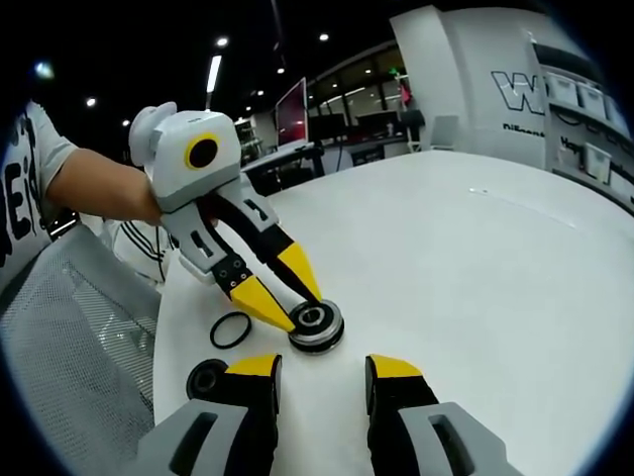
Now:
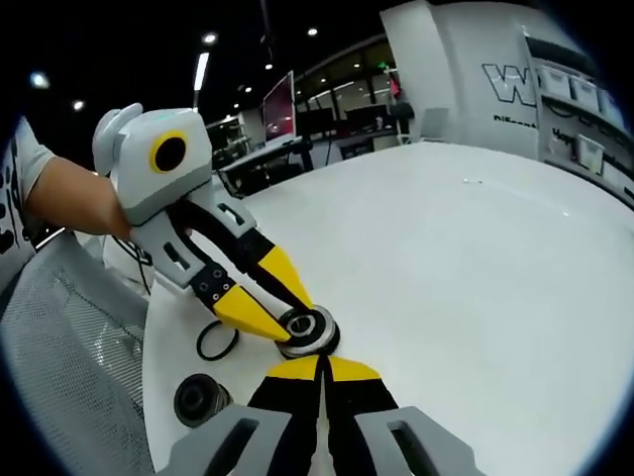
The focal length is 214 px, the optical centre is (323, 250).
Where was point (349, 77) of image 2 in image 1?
[361, 83]
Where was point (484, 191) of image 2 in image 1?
[489, 198]
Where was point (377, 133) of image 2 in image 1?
[387, 140]
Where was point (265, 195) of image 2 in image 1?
[280, 197]
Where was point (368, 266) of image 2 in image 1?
[376, 265]
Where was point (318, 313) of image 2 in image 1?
[327, 307]
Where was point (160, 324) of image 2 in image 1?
[173, 315]
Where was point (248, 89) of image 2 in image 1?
[260, 92]
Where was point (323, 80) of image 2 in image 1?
[335, 85]
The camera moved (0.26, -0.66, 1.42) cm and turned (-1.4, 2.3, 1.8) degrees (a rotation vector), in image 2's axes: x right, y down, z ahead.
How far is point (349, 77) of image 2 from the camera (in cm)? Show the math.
Same point in image 1: (361, 83)
Lens distortion: too large to triangulate
Estimated depth ≈ 275.0 cm
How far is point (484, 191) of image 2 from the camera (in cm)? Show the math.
Same point in image 1: (489, 198)
Lens distortion: too large to triangulate
Estimated depth ≈ 29.5 cm
